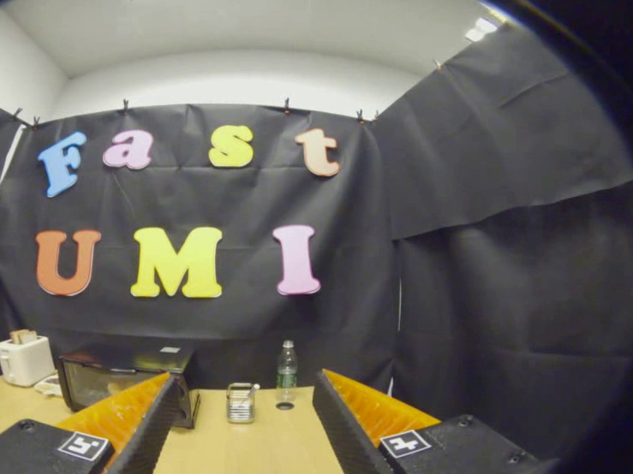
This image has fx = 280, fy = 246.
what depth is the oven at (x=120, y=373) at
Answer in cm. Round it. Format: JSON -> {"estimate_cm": 42}
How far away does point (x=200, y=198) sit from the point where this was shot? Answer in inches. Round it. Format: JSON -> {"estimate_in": 41}
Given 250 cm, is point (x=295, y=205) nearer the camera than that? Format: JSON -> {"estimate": true}
